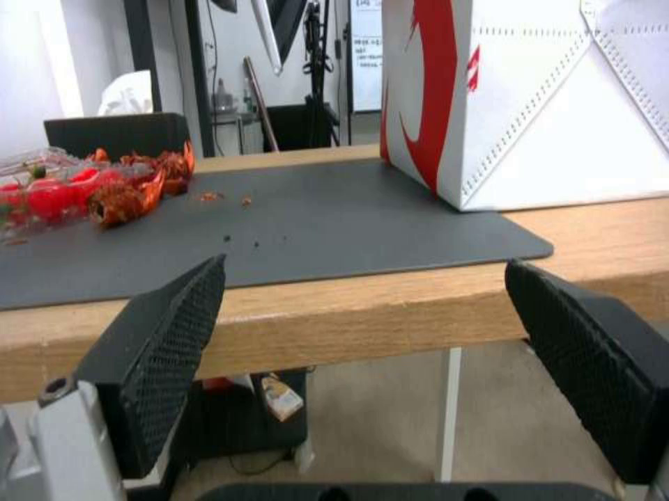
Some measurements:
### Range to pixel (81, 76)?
73.3 centimeters

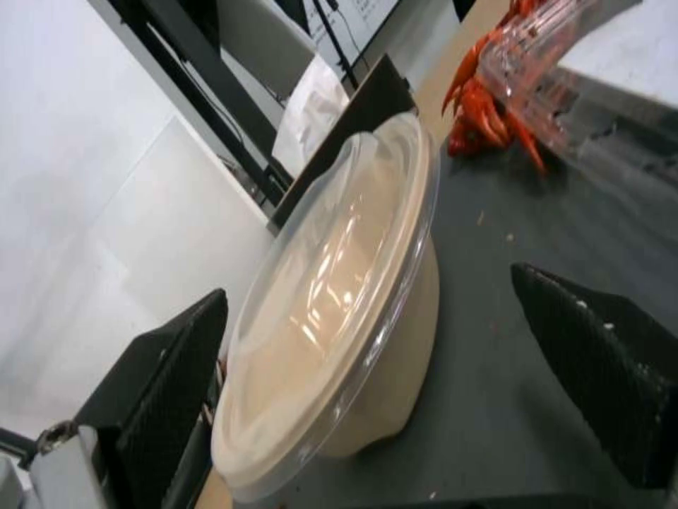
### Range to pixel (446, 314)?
21.0 centimeters

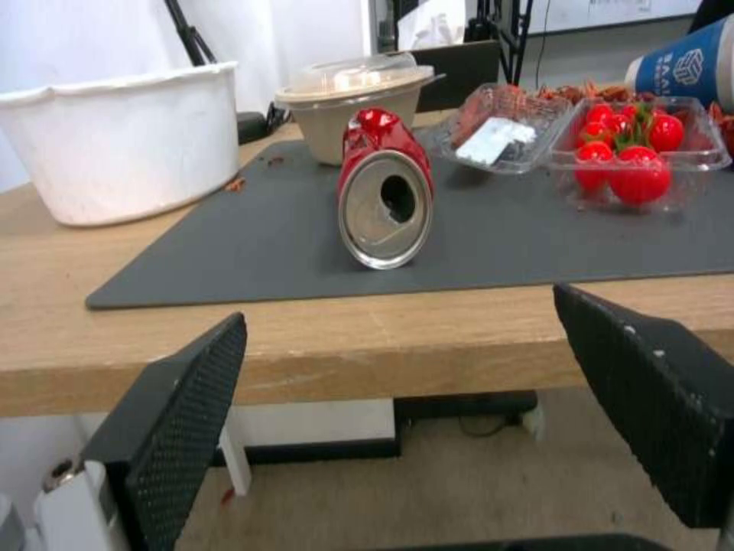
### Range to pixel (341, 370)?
17.4 centimeters

